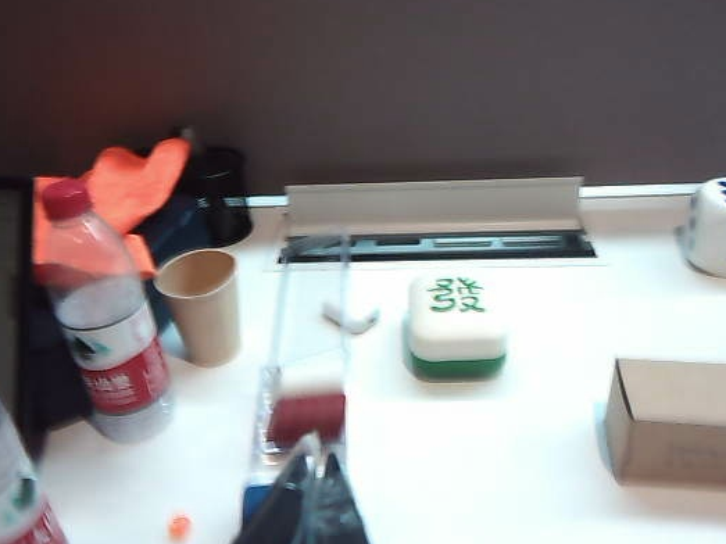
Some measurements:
- How far away along the pointing direction is the brown rectangular box at pixel (697, 425) from the gripper fingertips?
[A] 24.8 cm [B] 35.4 cm [C] 17.3 cm [D] 12.1 cm
- A
- To get my fingers lined up with the brown rectangular box at pixel (697, 425), which way and how far do I move sideways?
[A] 22.6 cm to the right [B] 22.6 cm to the left
- A
